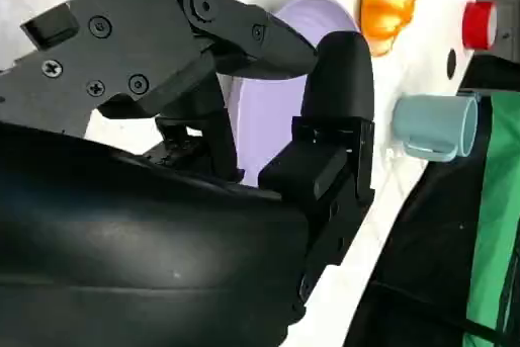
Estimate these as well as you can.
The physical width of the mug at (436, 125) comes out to 11 cm.
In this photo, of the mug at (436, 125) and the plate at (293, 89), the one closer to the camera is the plate.
